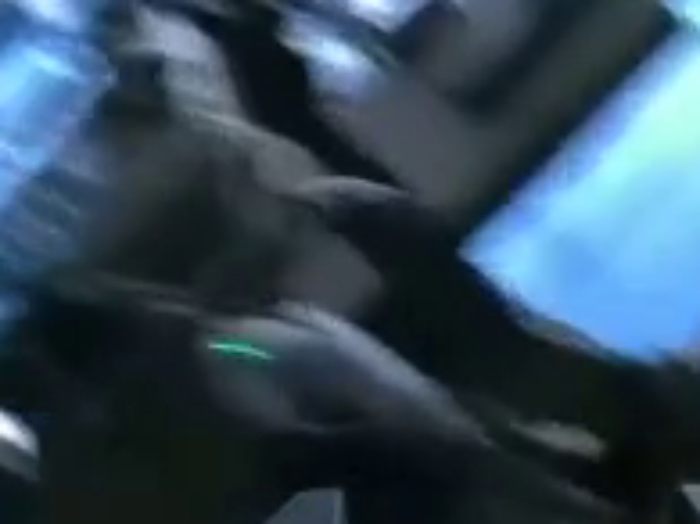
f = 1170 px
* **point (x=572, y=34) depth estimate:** 104 centimeters
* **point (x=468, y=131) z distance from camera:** 107 centimeters
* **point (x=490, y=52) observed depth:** 115 centimeters
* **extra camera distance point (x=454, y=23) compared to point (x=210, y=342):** 101 centimeters
